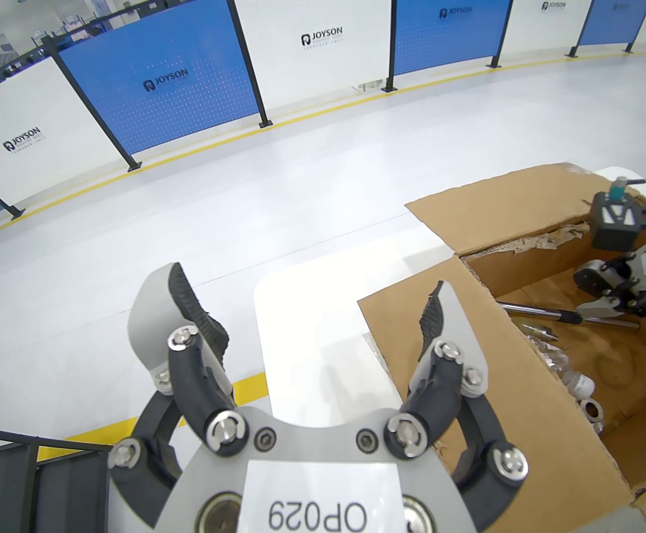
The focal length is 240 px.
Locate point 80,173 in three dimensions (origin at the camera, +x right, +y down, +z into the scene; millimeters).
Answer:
(-2359, -996, 2291)

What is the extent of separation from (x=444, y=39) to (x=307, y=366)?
3.452 m

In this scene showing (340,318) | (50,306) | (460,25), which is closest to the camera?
(340,318)

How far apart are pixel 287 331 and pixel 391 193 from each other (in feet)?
4.702

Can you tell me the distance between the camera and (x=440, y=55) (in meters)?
2.407

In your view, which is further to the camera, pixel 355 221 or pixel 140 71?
pixel 140 71

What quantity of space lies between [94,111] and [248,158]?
1439 mm

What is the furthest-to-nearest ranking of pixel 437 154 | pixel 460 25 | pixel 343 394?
pixel 460 25 → pixel 437 154 → pixel 343 394

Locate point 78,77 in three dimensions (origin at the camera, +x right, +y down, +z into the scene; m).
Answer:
(-1.941, -1.610, 1.776)

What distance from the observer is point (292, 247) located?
1408 mm

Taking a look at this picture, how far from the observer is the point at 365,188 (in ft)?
5.381

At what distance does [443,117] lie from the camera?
6.843 ft

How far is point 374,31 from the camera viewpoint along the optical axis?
2.141m

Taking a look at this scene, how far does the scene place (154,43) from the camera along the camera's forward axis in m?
1.792

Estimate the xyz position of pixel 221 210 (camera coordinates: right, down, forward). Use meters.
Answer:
(-0.656, -0.439, 1.718)

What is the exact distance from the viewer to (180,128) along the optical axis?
230.4 centimetres

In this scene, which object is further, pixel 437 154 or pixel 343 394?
pixel 437 154

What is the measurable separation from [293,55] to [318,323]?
106.66 inches

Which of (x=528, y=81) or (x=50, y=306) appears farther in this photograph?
(x=528, y=81)

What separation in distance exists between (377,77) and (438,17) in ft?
2.506

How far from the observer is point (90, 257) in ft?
5.328

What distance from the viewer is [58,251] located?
1724mm

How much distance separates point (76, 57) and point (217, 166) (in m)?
1.361
